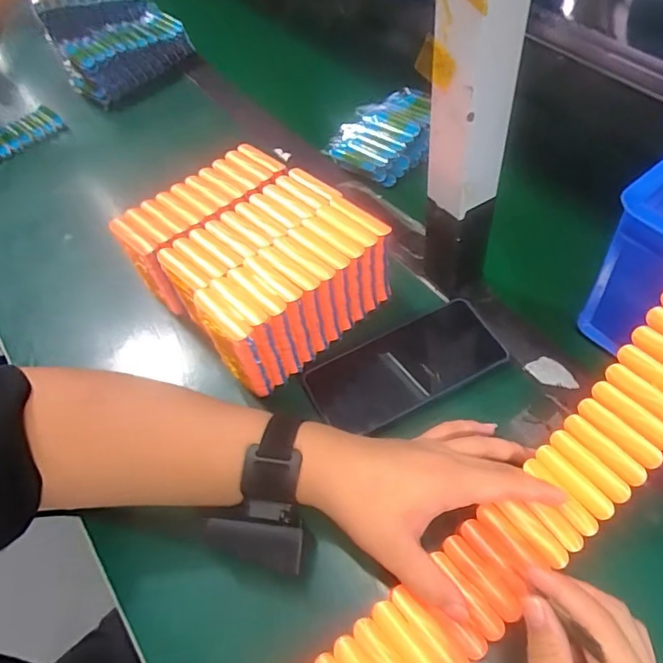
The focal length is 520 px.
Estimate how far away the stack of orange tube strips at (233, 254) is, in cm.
47.0
